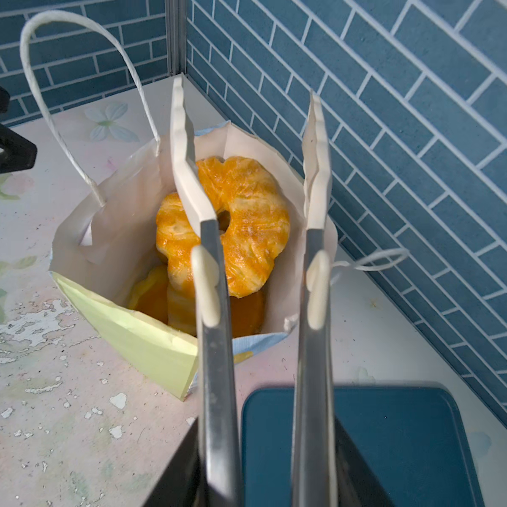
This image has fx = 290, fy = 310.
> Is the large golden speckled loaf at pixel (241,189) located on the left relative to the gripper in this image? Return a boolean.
true
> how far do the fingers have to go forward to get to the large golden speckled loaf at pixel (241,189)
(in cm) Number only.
19.3
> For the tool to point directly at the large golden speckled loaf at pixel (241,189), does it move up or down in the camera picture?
up
